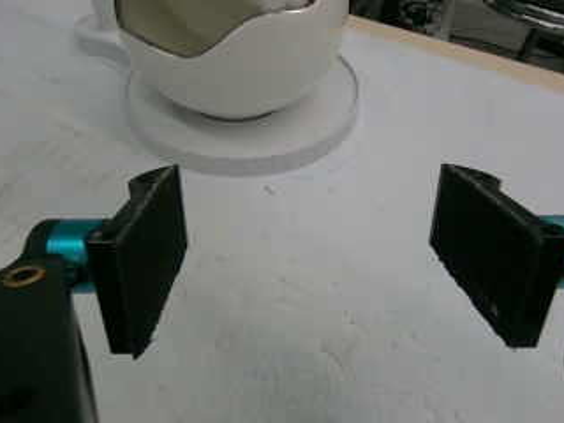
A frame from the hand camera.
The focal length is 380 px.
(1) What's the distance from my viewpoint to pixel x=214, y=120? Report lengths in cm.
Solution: 24.6 centimetres
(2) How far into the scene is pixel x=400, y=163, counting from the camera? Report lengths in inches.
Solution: 9.7 inches
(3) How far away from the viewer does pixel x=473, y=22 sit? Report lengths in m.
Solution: 1.837 metres
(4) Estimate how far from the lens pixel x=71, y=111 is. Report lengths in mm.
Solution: 268 millimetres
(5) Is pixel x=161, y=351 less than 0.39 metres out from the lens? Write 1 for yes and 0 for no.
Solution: 1
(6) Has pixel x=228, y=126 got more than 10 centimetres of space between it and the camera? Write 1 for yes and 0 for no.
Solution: 1
